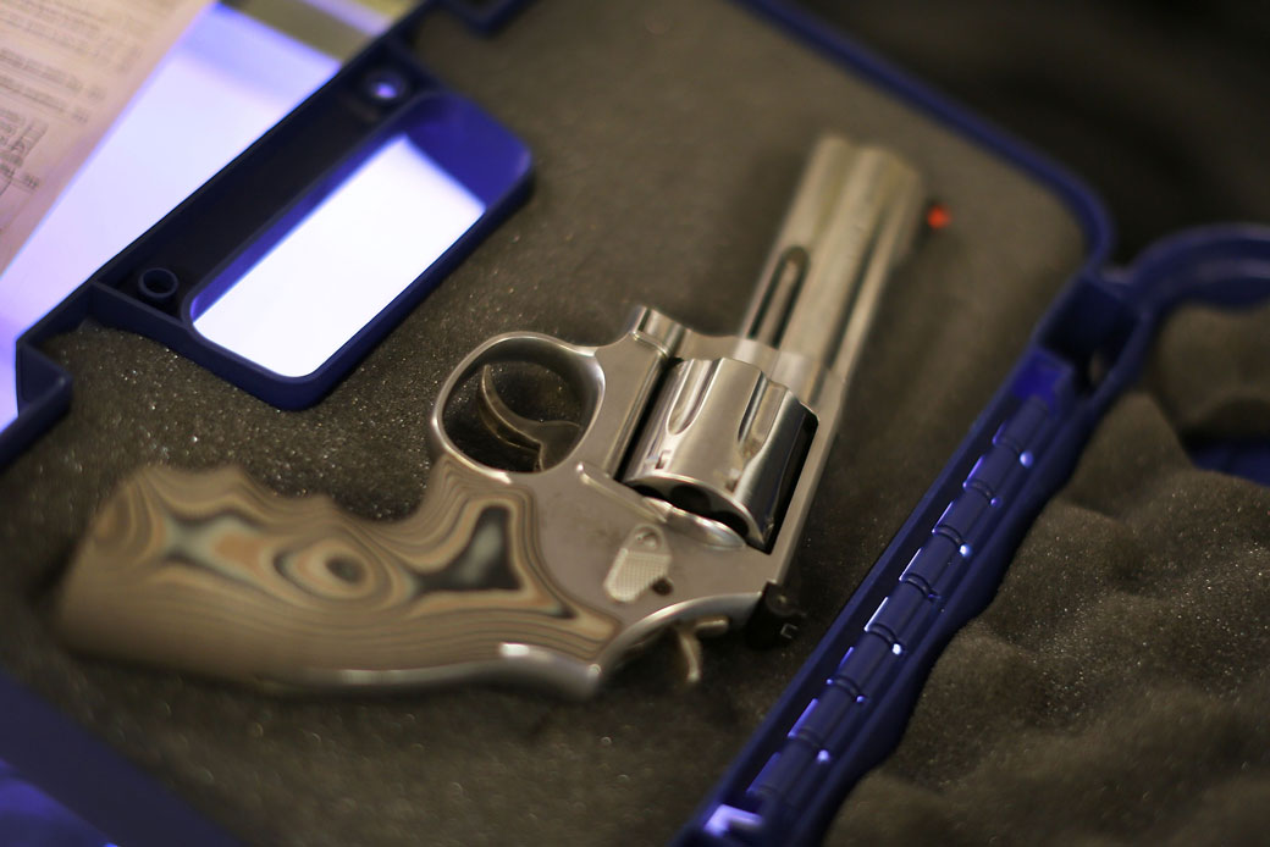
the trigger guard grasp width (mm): 42
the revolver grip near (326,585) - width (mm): 41
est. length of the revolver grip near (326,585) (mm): 122
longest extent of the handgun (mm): 216
